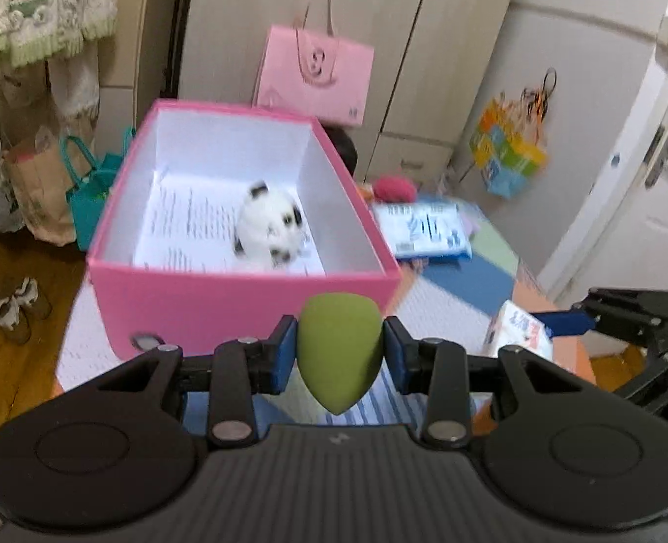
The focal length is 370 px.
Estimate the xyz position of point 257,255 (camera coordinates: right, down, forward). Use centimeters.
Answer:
(-7.3, -1.5, 34.6)

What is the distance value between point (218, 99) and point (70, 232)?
24.47 inches

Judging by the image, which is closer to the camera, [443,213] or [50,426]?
[50,426]

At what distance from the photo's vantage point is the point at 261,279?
0.693 ft

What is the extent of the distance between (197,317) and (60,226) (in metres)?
1.00

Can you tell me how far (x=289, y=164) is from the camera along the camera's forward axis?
470 mm

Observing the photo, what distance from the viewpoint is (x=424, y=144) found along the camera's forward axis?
1.31 m

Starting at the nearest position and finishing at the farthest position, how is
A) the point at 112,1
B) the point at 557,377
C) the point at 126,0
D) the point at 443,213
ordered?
the point at 557,377 < the point at 443,213 < the point at 112,1 < the point at 126,0

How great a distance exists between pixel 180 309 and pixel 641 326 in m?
0.29

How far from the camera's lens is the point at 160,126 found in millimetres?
385

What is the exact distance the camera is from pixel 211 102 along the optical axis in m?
1.00

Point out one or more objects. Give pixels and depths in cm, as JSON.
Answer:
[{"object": "pink box", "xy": [234, 299], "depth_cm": 21.7}, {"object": "plush", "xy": [270, 230], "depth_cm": 33.4}]

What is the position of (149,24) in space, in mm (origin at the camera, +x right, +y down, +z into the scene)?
(-609, -786, 880)

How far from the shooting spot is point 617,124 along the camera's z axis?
654 millimetres

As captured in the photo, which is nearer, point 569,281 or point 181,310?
point 181,310

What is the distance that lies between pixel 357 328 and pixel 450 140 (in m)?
1.37

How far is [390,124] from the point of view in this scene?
1.21 m

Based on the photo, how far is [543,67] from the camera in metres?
0.89
